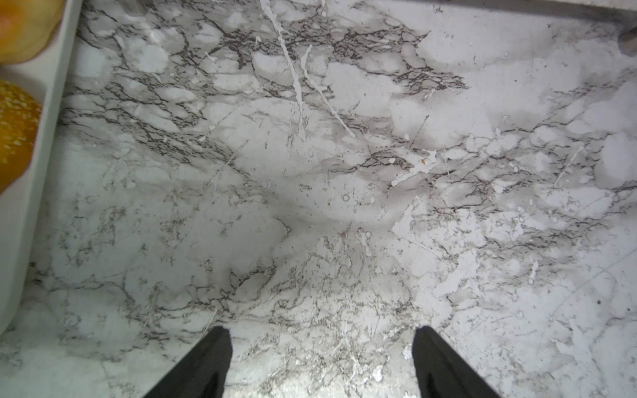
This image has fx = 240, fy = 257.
At what distance from the camera does the point at (204, 391) appear, in cm? 7.6 centimeters
At what distance from the camera does the bare tabletop at (339, 168) appear, in cm? 17.8 centimeters
At what distance from the camera does the point at (176, 207) appear, in cm? 15.7 centimeters
At what distance from the camera does the point at (424, 16) appear, in cm? 20.8 centimeters
At what distance from the camera does the point at (52, 243) appear, in cm? 14.3 centimeters
At what distance from the camera does the point at (468, 145) appear, in cm? 19.8 centimeters
